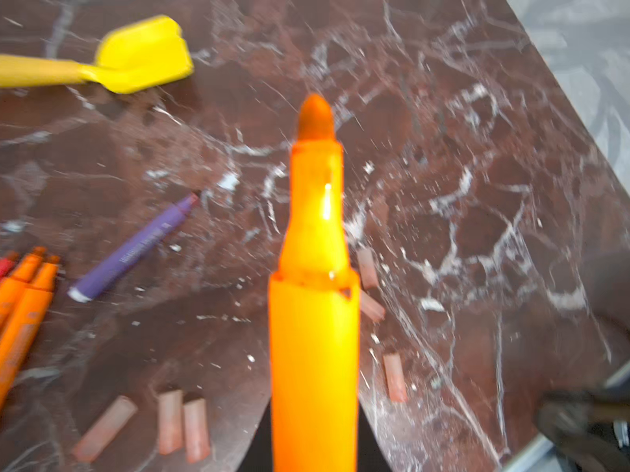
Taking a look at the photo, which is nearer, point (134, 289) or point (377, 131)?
point (134, 289)

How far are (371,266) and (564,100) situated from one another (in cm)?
46.0

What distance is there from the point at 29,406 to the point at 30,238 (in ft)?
0.390

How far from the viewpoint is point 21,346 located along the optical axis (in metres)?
0.193

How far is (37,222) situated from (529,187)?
1.793 ft

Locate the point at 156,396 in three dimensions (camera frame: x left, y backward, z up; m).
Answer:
(0.124, -0.209, -0.118)

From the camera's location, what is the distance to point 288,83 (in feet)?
1.045

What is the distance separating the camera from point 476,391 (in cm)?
26.8

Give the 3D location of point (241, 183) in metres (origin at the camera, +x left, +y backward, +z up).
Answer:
(0.075, -0.272, 0.050)

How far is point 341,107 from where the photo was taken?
12.89 inches

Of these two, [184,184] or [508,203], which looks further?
[508,203]

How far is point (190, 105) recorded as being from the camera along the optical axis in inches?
11.13

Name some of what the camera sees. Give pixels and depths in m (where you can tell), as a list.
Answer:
- purple pen [135, 249]: 0.223 m
- orange pen [313, 286]
- shovel [135, 57]: 0.271 m

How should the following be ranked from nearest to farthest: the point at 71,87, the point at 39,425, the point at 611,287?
the point at 39,425, the point at 71,87, the point at 611,287

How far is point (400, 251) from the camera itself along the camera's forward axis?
292mm

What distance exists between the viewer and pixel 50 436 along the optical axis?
19.0cm

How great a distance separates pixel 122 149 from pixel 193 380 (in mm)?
210

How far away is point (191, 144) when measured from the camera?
271 mm
